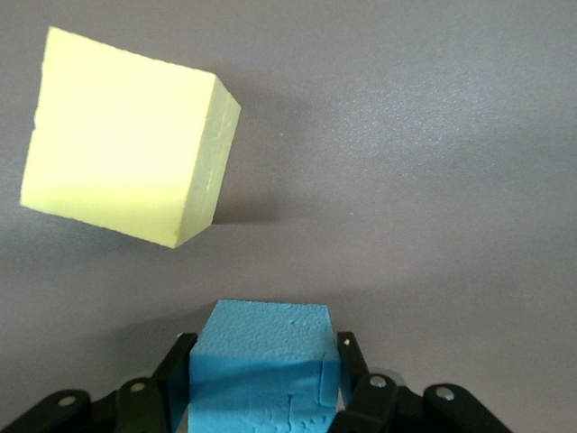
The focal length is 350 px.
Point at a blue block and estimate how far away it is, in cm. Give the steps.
Location: (265, 363)
Edges: (190, 365), (339, 369)
Size in pixels = √((339 − 190)² + (369 − 365)²) = 149 px
Real size ≈ 5.7 cm
Depth = focal length × real size / size in pixels = 350 × 5.7 / 149 = 13.4 cm
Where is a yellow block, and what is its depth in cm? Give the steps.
Location: (131, 140)
Edges: (102, 226), (149, 58)
Size in pixels = √((149 − 102)² + (226 − 58)²) = 174 px
Real size ≈ 6.2 cm
Depth = focal length × real size / size in pixels = 350 × 6.2 / 174 = 12.5 cm
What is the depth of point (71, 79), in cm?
12.1
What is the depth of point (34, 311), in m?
0.188
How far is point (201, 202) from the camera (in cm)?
14.9
